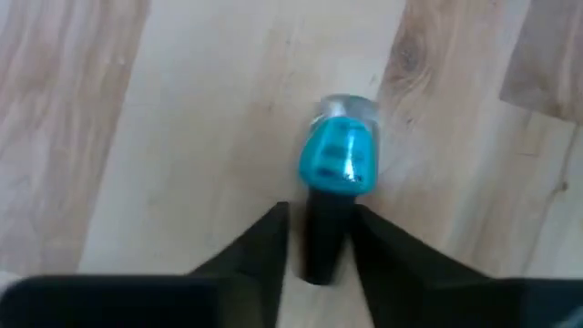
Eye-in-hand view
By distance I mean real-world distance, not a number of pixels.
**Distance of the point at (536, 154) relative to the point at (40, 59)?**
153 mm.

**depth from camera for the teal nail polish bottle**
79 mm.

**Camera distance of the point at (83, 240)?**
91 mm.

